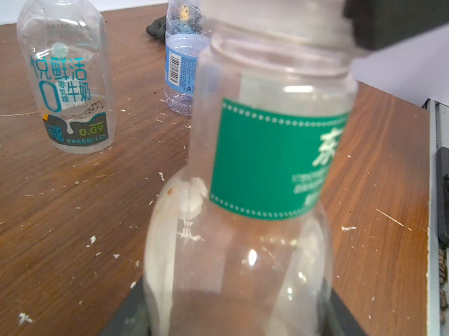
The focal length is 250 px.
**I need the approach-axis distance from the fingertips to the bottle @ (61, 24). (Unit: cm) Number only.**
15.3

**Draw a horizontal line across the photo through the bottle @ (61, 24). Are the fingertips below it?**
yes

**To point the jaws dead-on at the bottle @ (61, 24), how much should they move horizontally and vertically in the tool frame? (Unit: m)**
left by 0.128 / up by 0.069

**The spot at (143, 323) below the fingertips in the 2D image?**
yes

